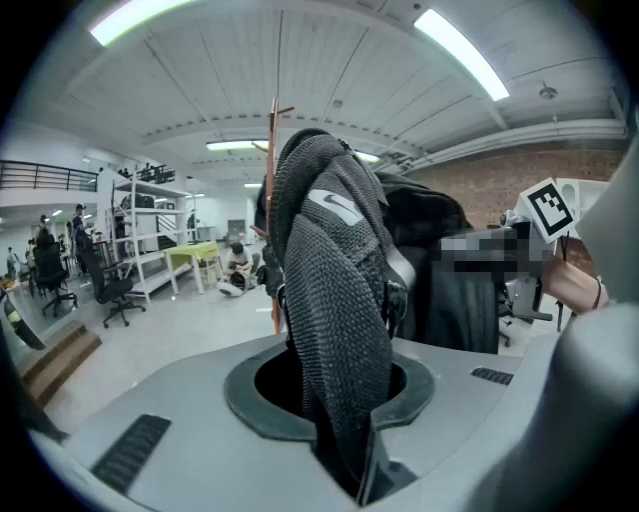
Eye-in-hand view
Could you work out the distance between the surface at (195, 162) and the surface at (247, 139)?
Roughly 2.45 m.

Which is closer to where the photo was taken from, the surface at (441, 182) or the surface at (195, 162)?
The surface at (441, 182) is in front.

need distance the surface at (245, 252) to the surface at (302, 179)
The distance is about 2.74 m.

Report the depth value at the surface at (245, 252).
Roughly 2.47 m from the viewpoint.

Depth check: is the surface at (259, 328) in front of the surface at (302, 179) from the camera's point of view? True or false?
false

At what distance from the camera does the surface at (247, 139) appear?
Close to 2.10 m.

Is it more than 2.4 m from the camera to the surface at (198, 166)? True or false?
true

